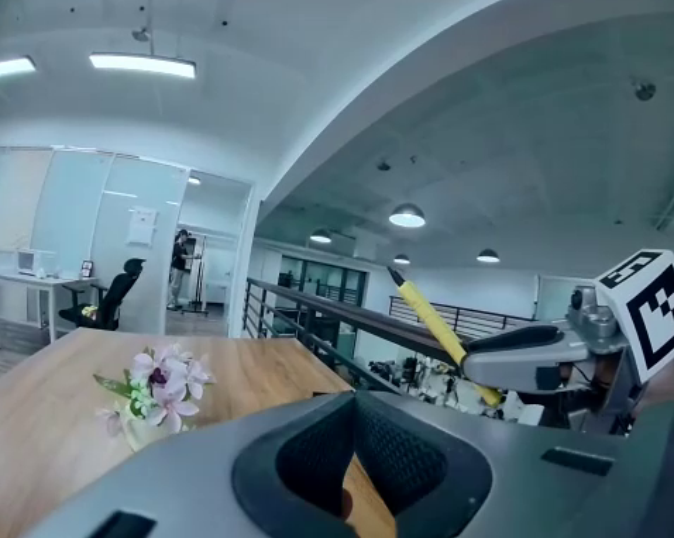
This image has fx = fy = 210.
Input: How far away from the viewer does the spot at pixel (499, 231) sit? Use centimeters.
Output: Around 507.7 centimeters.
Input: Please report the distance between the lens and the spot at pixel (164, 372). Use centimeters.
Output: Around 25.6 centimeters.
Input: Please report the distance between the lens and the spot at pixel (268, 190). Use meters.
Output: Around 2.997 meters.
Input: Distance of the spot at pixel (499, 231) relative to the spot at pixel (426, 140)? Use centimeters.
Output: Around 388.4 centimeters.
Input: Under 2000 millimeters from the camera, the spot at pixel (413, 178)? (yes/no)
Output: No.
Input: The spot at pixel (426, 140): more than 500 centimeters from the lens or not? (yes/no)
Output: No.
